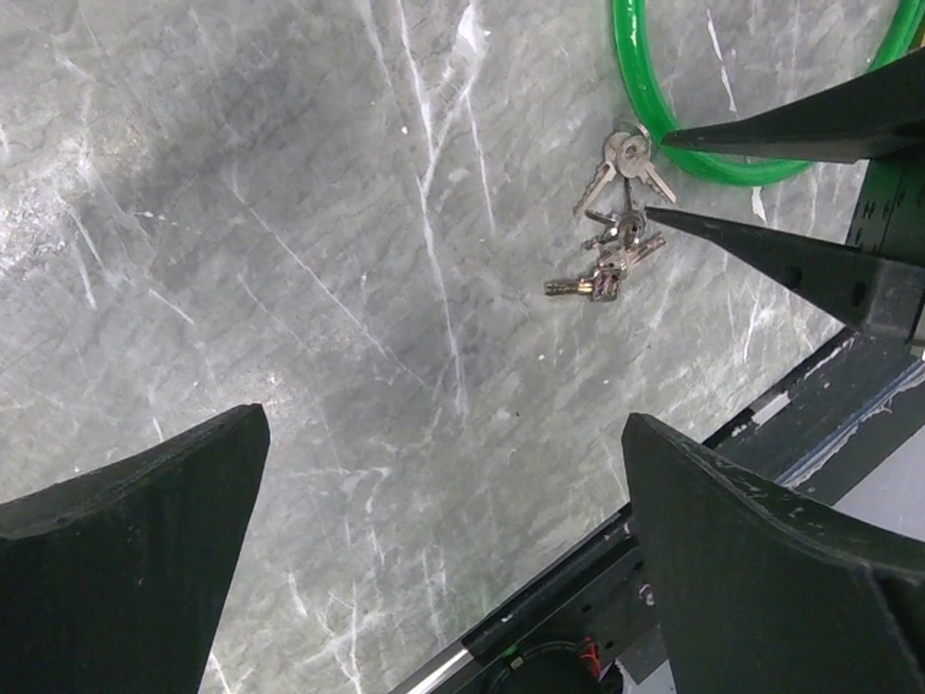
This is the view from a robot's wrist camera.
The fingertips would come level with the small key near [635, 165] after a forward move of 18 centimeters.
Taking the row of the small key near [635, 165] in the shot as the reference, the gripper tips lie below it.
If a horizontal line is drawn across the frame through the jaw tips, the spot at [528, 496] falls below it.
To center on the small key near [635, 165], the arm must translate right.
